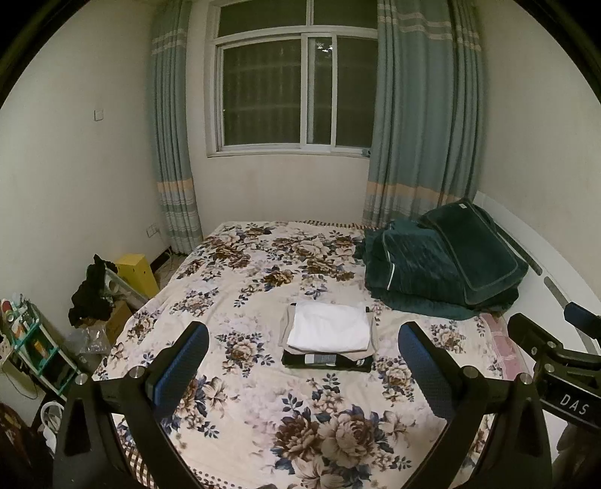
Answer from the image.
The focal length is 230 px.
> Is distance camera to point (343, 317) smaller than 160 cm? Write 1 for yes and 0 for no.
1
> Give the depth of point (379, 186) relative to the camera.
148.9 cm
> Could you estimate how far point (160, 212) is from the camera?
192.8 cm
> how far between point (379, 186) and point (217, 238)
117.2 cm
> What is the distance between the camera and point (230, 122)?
170.6 cm
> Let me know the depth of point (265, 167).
167.7 cm
